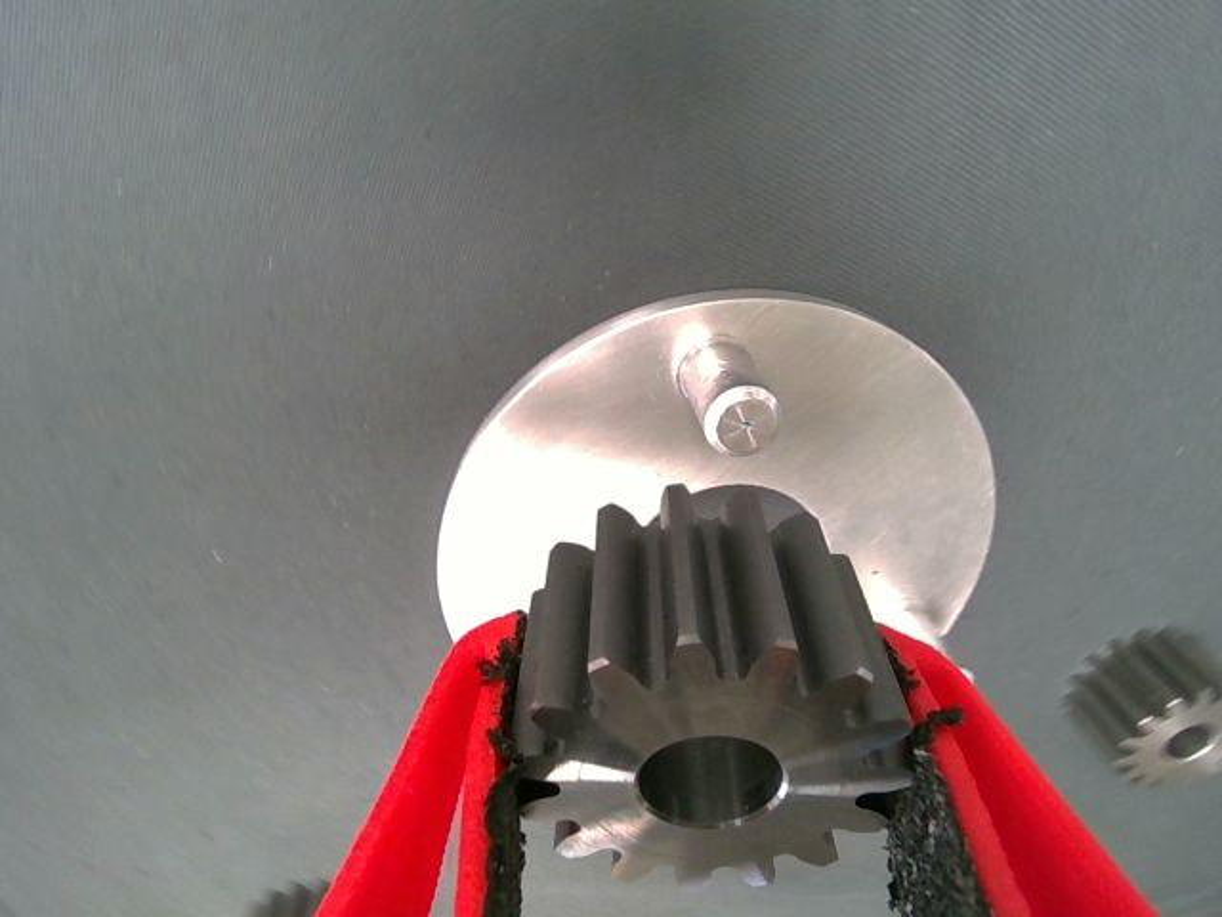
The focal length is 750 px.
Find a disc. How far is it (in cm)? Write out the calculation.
Position in the image: (881, 447)
Endpoints: (461, 463), (992, 467)
Size in pixels = √((992 - 461)² + (467 - 463)²) = 531 px
True size ≈ 11.8 cm
Distance = focal length × true size / size in pixels = 750 × 11.8 / 531 = 16.7 cm
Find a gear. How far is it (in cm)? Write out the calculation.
Position in the image: (711, 721)
Endpoints: (520, 685), (896, 685)
Size in pixels = 896 - 520 = 376 px
True size ≈ 3.9 cm
Distance = focal length × true size / size in pixels = 750 × 3.9 / 376 = 7.8 cm
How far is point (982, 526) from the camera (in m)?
0.176
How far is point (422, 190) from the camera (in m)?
0.134
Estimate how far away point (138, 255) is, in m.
0.134
